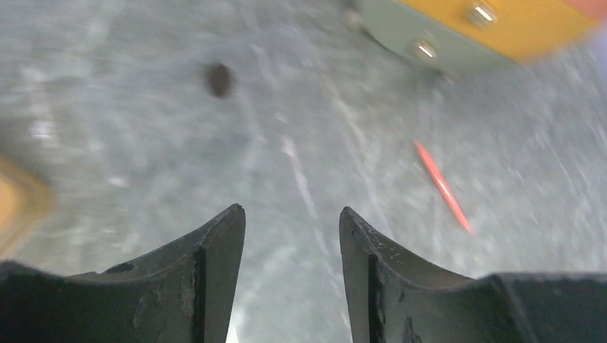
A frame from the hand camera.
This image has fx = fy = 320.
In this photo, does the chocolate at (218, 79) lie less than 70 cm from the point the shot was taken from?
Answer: yes
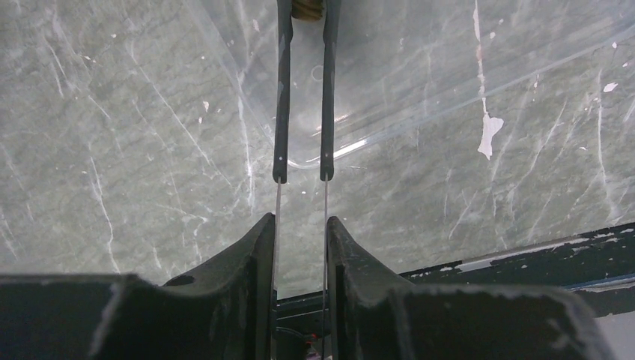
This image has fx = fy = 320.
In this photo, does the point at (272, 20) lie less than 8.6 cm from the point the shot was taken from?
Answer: no
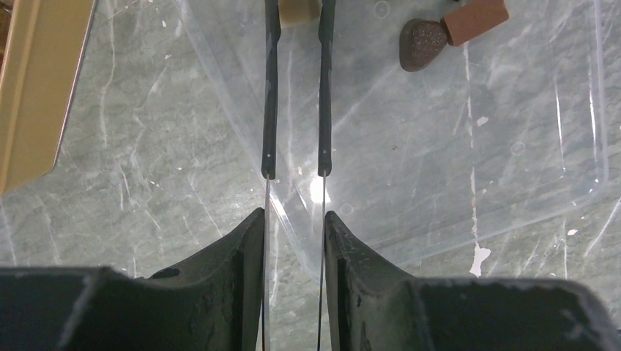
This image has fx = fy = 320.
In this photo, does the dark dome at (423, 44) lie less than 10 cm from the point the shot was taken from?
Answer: no
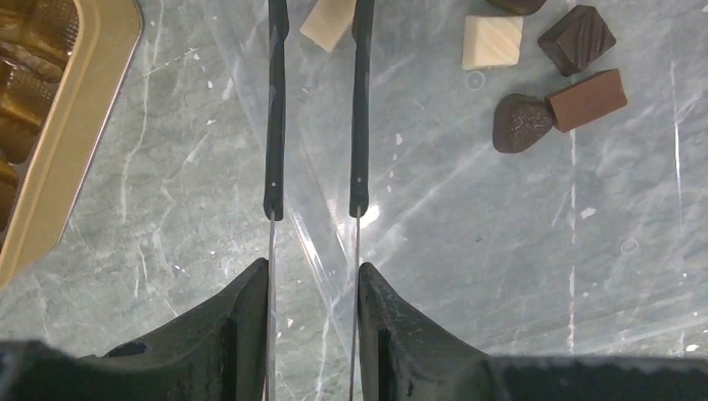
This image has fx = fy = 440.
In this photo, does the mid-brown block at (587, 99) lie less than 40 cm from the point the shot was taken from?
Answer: yes
